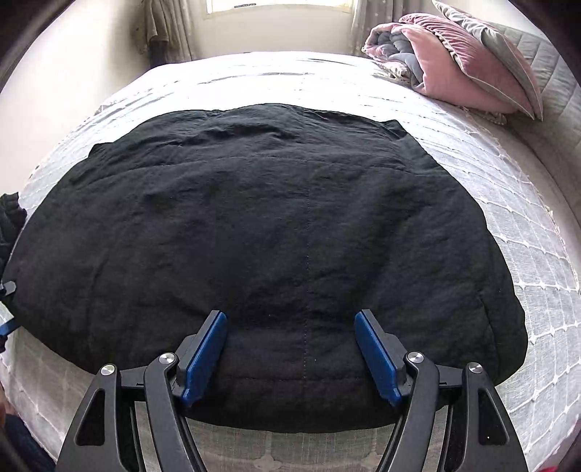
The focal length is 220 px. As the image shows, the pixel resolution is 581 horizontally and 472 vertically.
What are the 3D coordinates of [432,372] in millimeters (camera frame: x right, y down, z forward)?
(50, 42, 61)

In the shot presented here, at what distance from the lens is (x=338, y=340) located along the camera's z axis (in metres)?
0.11

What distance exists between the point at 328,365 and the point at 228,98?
20.20 inches

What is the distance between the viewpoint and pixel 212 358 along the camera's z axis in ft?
0.29

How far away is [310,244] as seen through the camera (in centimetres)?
13.7

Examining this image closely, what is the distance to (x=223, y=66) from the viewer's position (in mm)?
647

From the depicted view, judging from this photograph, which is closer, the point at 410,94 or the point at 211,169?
the point at 211,169

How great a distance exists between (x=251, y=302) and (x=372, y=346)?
0.07 meters

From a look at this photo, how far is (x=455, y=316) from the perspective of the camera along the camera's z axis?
0.350 feet

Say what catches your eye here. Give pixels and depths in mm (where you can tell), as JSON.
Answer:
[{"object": "grey bedspread", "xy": [508, 225]}, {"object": "black garment", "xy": [261, 247], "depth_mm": 134}]

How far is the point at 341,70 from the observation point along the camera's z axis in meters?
0.58

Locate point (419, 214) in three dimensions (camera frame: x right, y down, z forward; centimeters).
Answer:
(10.4, -3.3, 16.0)

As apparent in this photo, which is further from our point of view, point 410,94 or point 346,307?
point 410,94

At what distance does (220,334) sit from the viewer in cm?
9.9

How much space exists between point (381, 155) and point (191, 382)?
0.24 metres

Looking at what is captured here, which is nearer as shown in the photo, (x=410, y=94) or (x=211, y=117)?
(x=211, y=117)

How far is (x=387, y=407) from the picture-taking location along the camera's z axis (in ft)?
0.28

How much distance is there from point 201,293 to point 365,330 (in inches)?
3.43
